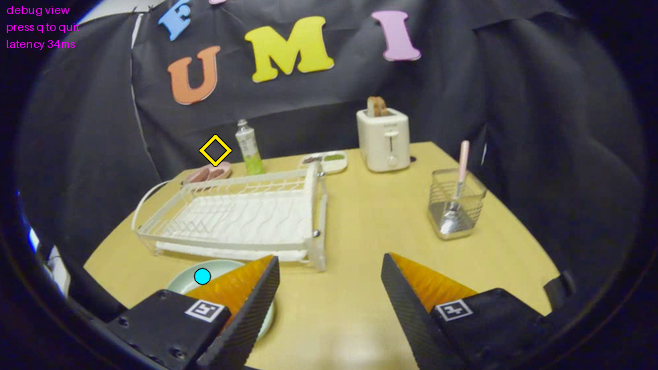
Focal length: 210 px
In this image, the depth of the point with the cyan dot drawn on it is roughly 29 centimetres.
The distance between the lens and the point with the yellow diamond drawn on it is 91 centimetres.
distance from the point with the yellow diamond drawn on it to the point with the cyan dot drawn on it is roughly 79 centimetres
